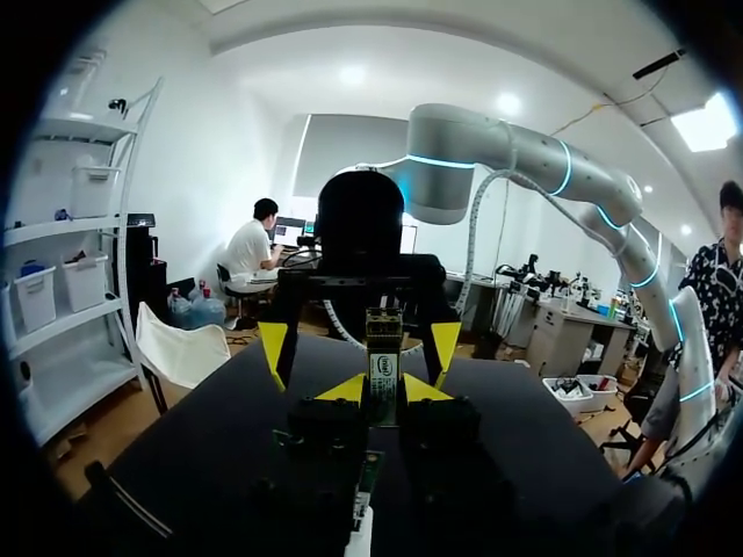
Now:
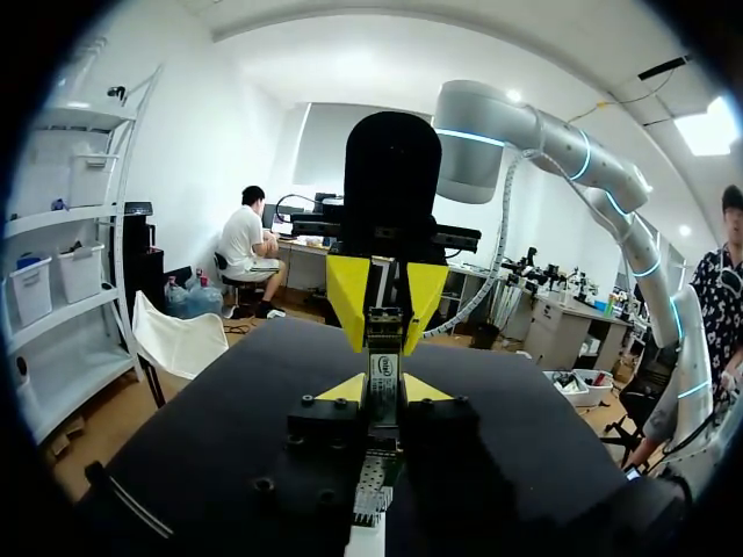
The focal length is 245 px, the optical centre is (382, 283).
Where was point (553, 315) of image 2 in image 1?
[555, 321]
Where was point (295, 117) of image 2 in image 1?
[295, 129]
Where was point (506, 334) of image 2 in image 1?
[510, 342]
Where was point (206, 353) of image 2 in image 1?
[208, 363]
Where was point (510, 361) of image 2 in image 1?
[507, 369]
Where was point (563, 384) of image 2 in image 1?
[567, 390]
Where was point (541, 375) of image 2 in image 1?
[539, 382]
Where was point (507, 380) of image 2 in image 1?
[505, 386]
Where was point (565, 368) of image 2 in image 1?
[569, 374]
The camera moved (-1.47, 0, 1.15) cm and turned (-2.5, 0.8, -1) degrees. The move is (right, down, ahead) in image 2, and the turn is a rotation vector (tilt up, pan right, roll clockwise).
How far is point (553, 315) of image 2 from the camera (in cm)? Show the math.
Match in image 1: (555, 321)
Lens distortion: too large to triangulate
Depth by eye ≈ 151.9 cm
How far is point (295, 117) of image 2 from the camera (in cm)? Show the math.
Match in image 1: (295, 129)
Lens distortion: too large to triangulate
Depth by eye ≈ 260.9 cm
